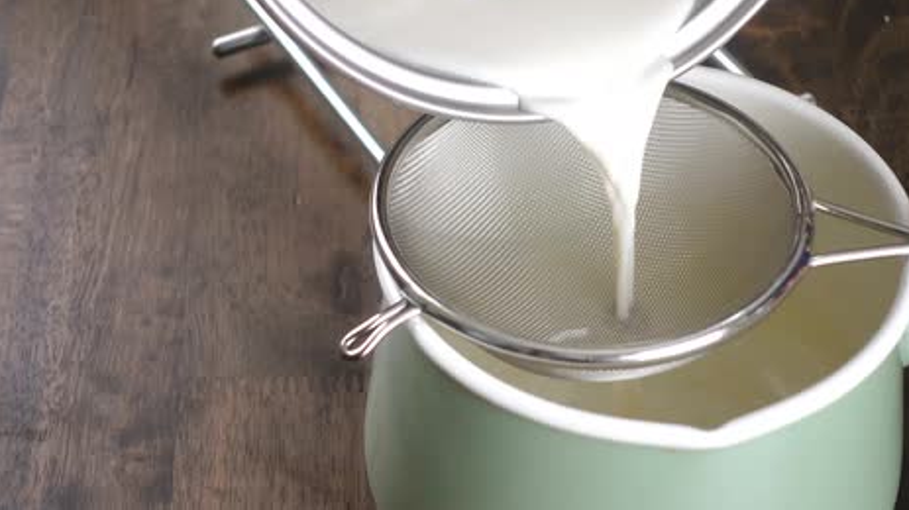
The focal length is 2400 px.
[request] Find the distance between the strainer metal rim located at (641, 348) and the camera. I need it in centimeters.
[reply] about 74.6 centimeters
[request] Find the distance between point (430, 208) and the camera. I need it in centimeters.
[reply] about 83.1 centimeters
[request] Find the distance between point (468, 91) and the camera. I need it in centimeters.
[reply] about 76.6 centimeters
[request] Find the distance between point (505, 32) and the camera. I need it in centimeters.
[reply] about 77.1 centimeters
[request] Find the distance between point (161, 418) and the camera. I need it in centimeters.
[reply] about 87.5 centimeters
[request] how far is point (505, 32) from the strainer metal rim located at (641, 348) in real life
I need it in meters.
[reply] about 0.111 meters
